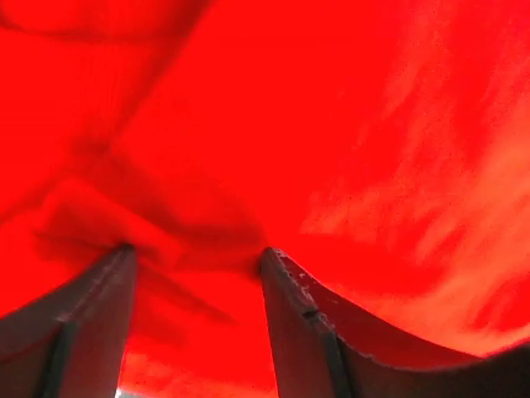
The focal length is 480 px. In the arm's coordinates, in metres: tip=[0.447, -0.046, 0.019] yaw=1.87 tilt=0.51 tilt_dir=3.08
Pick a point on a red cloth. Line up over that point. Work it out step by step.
Red cloth: at (348, 85)
Going straight down, the gripper lands at: (194, 257)
Offset right in the image ≈ 0.044 m
Offset up in the image ≈ 0.053 m
Image right, in the arm's axes = (cos(yaw), sin(yaw)) = (cos(1.87), sin(1.87)) = (-0.295, 0.956)
Image up, in the arm's axes = (-sin(yaw), cos(yaw)) = (-0.956, -0.295)
Move = offset right * image right + offset up * image up = 0.044 * (-0.295, 0.956) + 0.053 * (-0.956, -0.295) = (-0.064, 0.026) m
New position = tip + move = (0.447, -0.046) + (-0.064, 0.026) = (0.383, -0.020) m
Distance to move = sqrt((-0.064)^2 + 0.026^2) = 0.069 m
Lined up before the move (within 0.02 m)? 0.069 >= 0.02, so no
